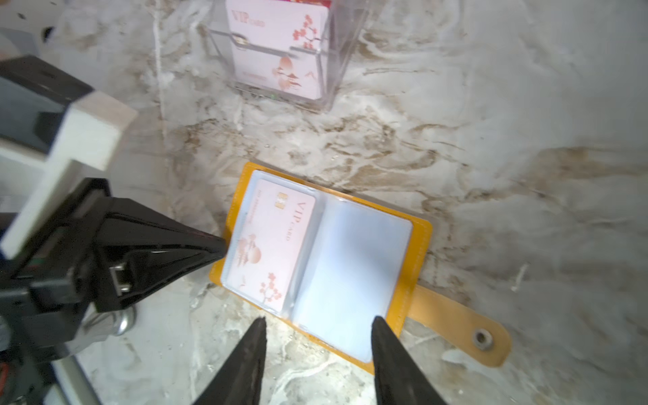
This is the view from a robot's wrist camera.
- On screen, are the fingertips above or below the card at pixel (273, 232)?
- below
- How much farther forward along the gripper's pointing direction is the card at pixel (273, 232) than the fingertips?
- 8.8 centimeters
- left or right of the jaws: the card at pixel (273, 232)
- left
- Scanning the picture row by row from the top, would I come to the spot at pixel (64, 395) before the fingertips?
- no
